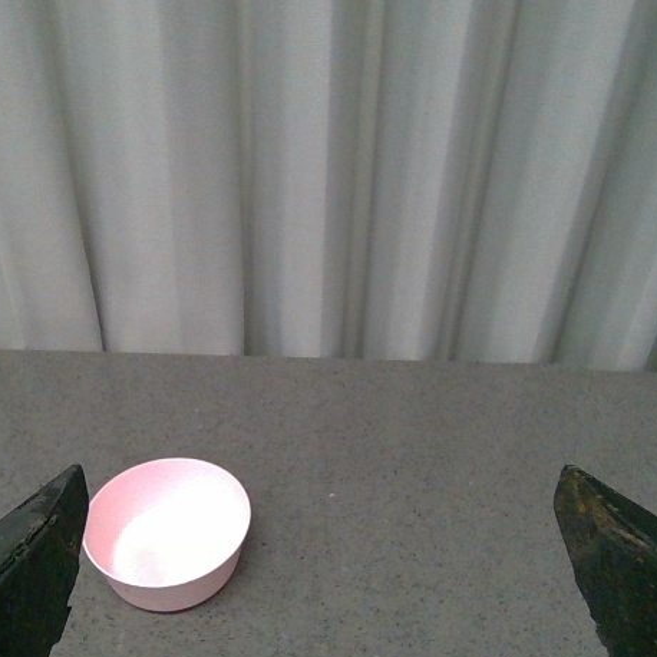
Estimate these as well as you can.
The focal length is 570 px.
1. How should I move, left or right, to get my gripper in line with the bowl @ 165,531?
left
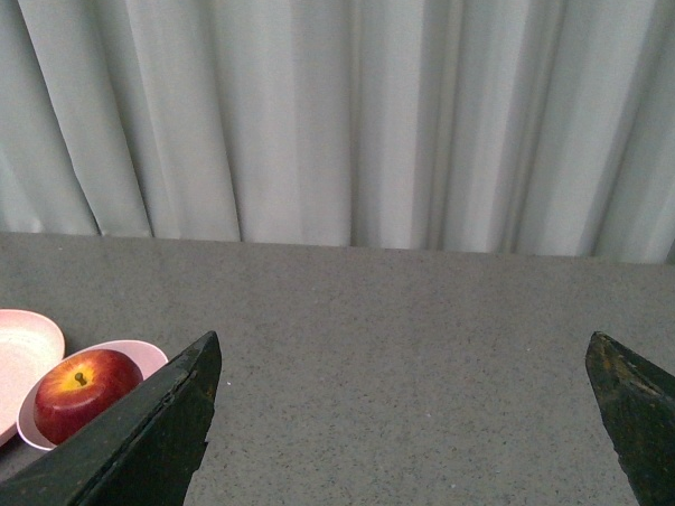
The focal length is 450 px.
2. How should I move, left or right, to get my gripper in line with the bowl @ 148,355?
left
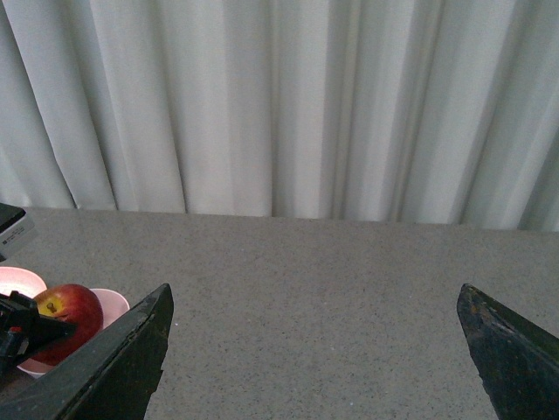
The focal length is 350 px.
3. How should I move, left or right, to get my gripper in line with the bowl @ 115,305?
left
